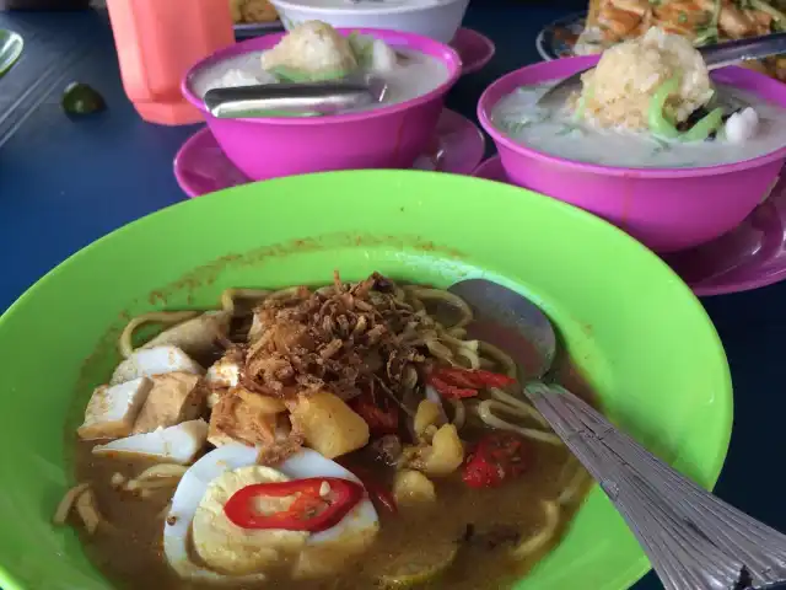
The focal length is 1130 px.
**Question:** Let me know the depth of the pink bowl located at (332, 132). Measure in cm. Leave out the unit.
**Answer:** 46.0

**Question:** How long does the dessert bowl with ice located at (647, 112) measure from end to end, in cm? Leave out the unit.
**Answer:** 11.0

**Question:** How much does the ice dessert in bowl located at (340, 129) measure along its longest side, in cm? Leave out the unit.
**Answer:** 11.0

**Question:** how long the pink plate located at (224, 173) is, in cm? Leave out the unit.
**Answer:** 14.4

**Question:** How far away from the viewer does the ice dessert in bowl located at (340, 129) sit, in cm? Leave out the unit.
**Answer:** 45.9

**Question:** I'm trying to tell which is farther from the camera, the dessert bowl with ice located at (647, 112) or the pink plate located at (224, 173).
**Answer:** pink plate

